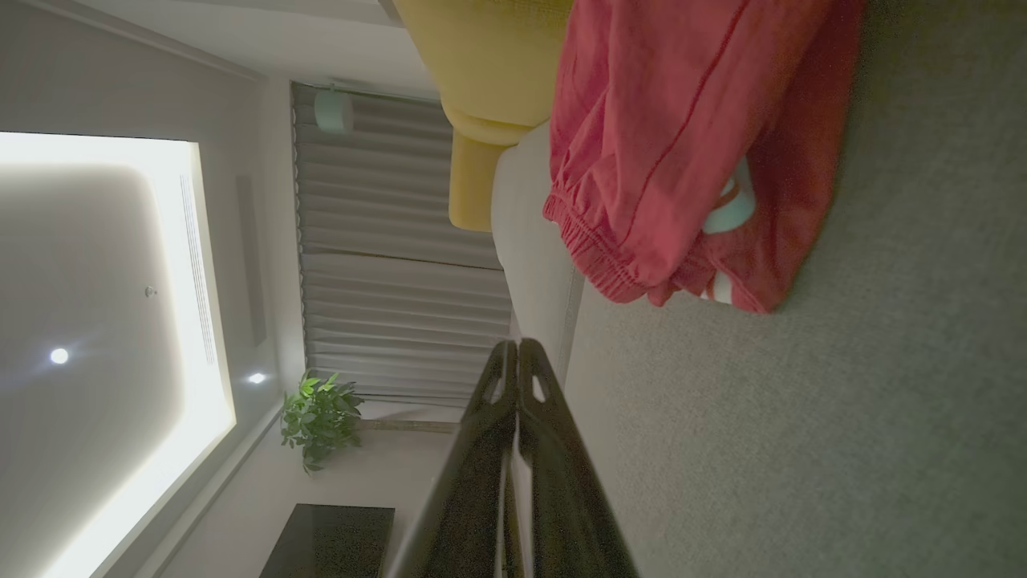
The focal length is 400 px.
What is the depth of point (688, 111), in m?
0.133
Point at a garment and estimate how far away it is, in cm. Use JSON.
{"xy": [704, 83], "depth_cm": 12.7}
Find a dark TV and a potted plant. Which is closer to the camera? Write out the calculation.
Dark TV: at (333, 540), depth ≈ 265.7 cm
Potted plant: at (318, 408), depth ≈ 345.9 cm
Compare the depths: 265.7 < 345.9
Answer: dark TV
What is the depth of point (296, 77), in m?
3.088
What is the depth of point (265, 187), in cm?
343.1
